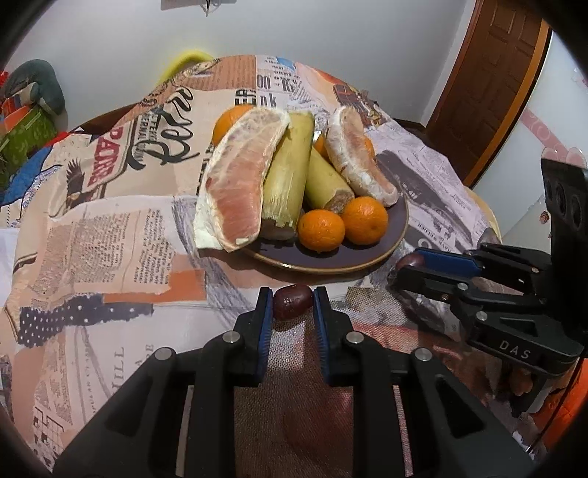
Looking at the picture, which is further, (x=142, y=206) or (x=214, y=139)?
(x=214, y=139)

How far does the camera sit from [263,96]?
387 millimetres

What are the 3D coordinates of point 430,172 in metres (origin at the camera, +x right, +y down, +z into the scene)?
(0.213, -0.101, 0.301)

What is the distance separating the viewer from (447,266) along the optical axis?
143mm

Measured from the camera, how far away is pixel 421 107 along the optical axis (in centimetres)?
172.1

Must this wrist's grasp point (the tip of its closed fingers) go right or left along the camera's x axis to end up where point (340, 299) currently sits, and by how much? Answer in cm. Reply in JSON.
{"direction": "right", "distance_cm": 3.1}

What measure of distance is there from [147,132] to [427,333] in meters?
0.414

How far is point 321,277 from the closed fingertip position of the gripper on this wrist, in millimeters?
35

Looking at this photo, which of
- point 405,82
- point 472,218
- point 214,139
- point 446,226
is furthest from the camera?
point 405,82

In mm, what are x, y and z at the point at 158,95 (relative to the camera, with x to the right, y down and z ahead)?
(-318, -331, 382)

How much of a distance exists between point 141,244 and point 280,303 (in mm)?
113

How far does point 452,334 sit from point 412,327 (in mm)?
43

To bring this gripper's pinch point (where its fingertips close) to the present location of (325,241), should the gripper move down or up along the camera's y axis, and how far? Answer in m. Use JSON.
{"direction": "up", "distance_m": 0.032}

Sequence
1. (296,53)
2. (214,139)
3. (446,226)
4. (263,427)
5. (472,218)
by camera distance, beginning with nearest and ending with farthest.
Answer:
(263,427) < (214,139) < (446,226) < (472,218) < (296,53)

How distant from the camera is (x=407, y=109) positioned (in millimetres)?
1719

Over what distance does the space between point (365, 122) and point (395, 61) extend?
1.608 m

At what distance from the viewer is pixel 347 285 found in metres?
0.158

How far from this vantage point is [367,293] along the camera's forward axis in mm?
158

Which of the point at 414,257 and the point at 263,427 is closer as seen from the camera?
the point at 263,427

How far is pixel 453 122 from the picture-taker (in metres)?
1.512

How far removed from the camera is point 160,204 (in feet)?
0.539

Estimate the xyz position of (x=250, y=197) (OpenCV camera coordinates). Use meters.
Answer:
(-0.027, -0.025, 0.137)

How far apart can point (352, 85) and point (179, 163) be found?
1.685 metres

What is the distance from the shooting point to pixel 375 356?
6.5cm

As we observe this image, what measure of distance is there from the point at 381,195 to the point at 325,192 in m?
0.059

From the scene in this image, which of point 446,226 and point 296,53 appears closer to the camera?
point 446,226

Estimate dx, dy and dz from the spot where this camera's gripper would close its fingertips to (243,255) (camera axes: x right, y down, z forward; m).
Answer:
(-0.036, -0.022, 0.028)
